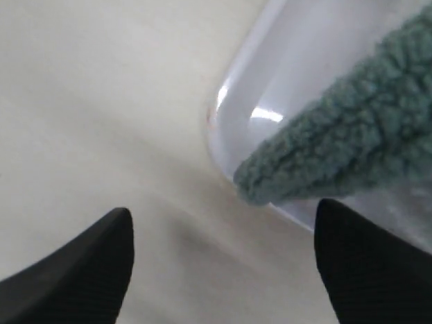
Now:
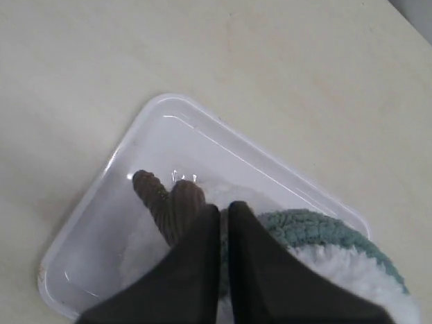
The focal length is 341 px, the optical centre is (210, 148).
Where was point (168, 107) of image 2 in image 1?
out of view
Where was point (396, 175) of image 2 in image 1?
out of view
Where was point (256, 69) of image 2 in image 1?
out of view
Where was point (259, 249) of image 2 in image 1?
on the gripper
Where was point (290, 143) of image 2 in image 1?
out of view
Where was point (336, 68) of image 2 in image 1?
out of view
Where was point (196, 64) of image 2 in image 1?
out of view
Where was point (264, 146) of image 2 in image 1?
out of view
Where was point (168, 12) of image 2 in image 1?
out of view
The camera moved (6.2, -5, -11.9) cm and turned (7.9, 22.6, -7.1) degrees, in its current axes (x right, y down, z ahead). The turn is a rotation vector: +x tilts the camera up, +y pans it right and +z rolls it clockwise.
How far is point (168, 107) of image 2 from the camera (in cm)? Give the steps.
In image 1: out of view, so can't triangulate
Estimated depth: about 30.4 cm
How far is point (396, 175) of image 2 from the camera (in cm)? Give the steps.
In image 1: out of view, so can't triangulate
Estimated depth: about 38.3 cm
